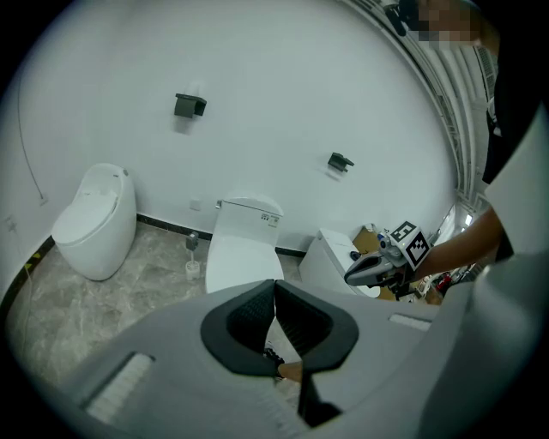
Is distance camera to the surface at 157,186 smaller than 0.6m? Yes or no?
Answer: No
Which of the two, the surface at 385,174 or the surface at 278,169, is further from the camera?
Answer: The more distant is the surface at 385,174.
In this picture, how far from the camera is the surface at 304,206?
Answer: About 1.144m.
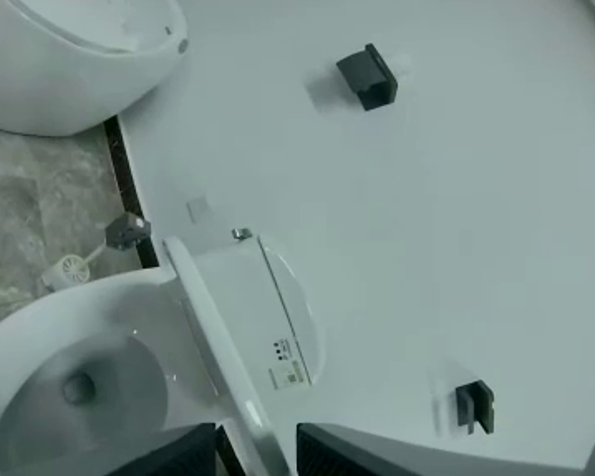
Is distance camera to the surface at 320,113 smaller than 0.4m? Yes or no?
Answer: No
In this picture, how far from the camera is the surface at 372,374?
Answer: About 0.773m.
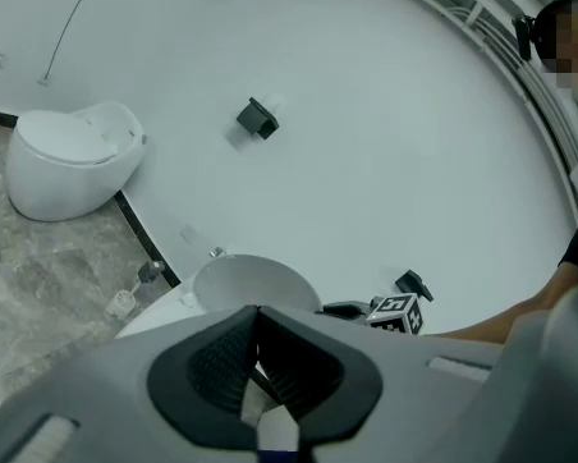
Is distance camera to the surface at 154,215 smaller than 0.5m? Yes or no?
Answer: No
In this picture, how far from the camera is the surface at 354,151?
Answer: About 0.901m.
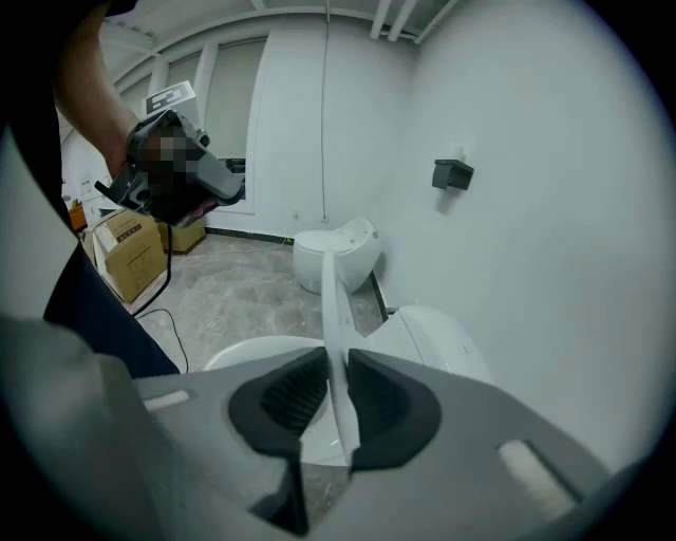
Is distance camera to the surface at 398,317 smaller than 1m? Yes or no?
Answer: Yes
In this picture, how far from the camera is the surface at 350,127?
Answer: About 1.294m.
